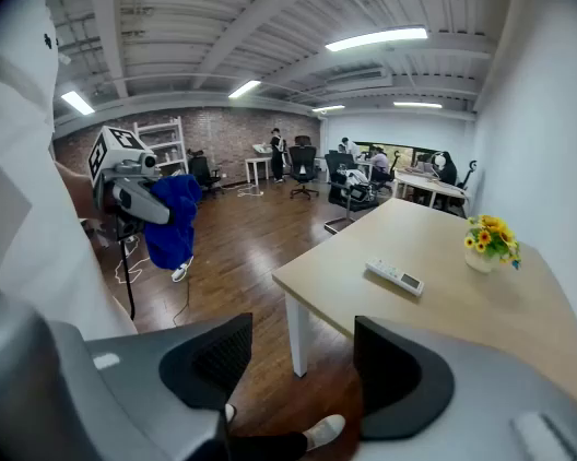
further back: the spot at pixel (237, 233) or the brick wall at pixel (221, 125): the brick wall at pixel (221, 125)
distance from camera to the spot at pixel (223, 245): 1.9 meters
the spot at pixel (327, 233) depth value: 2.0 meters
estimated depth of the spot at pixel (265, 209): 2.8 meters
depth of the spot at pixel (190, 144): 3.5 meters
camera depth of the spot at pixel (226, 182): 4.5 meters
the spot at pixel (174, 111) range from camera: 3.0 meters
